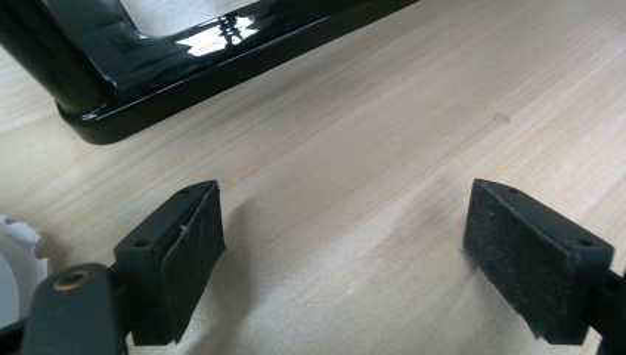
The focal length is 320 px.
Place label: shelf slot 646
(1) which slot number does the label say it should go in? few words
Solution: Slot 646
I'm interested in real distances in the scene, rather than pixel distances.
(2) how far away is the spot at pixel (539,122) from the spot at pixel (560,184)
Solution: around 2.8 centimeters
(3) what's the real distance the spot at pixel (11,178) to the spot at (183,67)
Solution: around 7.3 centimeters
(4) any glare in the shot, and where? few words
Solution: Yes, on the glossy black frame
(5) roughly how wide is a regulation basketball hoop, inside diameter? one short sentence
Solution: A regulation basketball hoop is about 46 cm (18 inches) across inside.
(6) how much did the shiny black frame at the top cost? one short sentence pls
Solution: I can't tell its price from a photo.
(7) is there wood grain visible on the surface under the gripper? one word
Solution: Yes
